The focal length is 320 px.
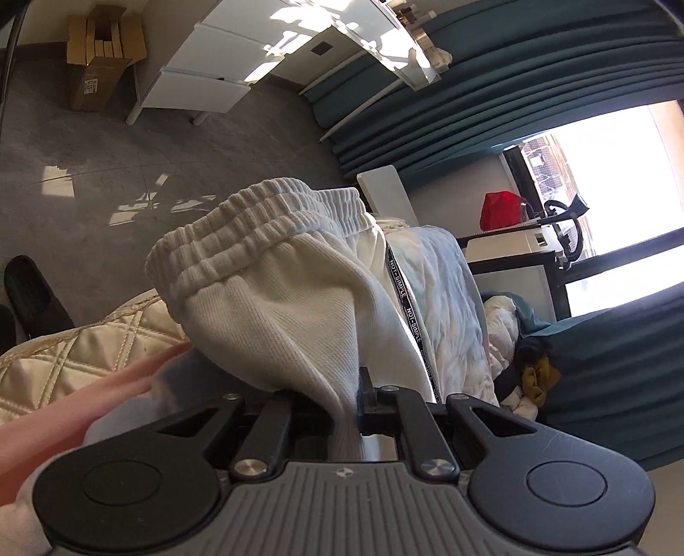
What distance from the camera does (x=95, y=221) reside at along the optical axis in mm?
671

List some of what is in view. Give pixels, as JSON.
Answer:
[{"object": "cream sweatpants", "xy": [291, 300]}]

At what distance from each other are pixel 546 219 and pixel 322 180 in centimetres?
117.2

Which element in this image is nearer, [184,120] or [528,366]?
[184,120]

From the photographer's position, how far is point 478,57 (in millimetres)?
1268

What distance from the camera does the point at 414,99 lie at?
1.527m

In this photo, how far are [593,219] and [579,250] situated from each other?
643mm

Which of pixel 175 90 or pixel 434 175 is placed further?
pixel 434 175

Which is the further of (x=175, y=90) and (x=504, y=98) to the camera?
(x=504, y=98)

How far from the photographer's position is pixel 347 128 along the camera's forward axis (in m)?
1.743

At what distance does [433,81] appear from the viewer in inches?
52.89

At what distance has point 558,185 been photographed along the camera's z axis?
147.5 cm

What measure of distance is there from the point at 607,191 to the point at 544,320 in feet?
2.913

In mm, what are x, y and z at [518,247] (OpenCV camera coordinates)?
(607, -175, 1005)

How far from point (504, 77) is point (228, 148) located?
4.752 ft

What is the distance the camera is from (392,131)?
5.385ft

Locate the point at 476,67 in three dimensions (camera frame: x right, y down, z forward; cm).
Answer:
(70.7, -124.7, 129.9)

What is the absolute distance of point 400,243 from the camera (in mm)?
515
